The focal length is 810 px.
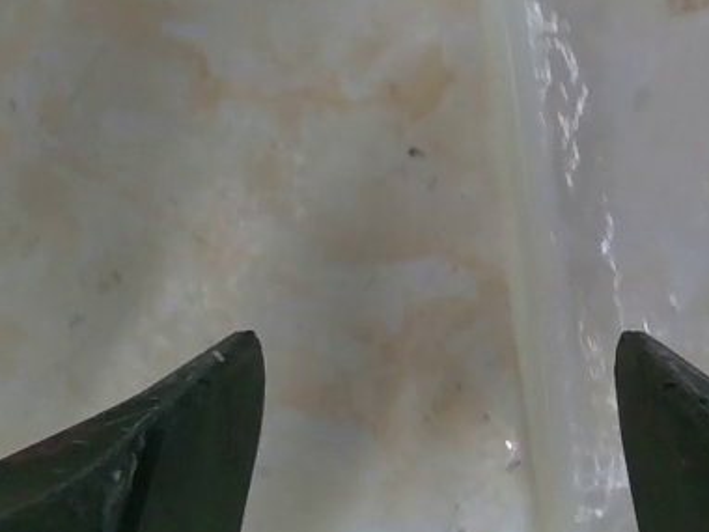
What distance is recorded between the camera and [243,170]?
0.687 feet

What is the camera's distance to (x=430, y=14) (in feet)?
0.666

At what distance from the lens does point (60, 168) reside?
21.2 centimetres

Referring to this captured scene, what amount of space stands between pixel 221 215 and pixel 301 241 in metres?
0.021

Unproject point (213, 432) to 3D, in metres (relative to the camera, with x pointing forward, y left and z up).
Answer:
(0.119, 0.020, -0.024)

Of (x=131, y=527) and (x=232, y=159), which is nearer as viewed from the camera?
(x=131, y=527)

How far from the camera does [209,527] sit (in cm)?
11.8

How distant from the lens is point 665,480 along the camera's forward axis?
112mm

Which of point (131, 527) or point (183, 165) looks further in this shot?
point (183, 165)

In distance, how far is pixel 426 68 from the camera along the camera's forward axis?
205mm

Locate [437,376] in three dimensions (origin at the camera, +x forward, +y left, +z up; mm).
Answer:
(212, -22, -29)

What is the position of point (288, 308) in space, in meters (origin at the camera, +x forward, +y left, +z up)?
(0.212, 0.016, -0.011)

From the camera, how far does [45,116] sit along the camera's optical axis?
0.211m

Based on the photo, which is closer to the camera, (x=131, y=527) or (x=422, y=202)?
(x=131, y=527)

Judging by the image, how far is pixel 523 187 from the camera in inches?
8.10

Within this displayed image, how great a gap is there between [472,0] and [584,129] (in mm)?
44

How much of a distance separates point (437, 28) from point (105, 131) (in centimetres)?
8.7

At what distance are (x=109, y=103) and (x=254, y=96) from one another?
0.036 metres

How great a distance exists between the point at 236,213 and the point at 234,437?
9.1 cm

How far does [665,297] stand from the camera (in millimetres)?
206

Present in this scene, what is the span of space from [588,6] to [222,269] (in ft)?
0.380
